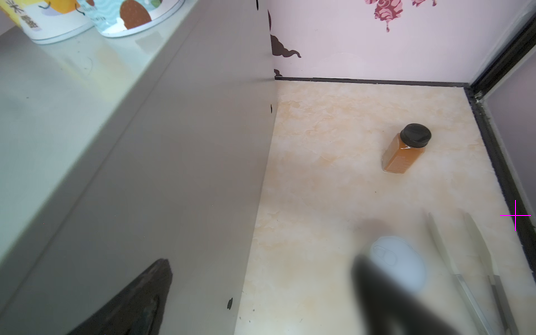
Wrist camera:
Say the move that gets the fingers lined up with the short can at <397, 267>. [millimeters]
right by 206mm, down by 173mm

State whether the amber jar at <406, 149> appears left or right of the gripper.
right

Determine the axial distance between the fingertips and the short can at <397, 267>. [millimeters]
118mm

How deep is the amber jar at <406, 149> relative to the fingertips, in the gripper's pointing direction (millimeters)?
251mm

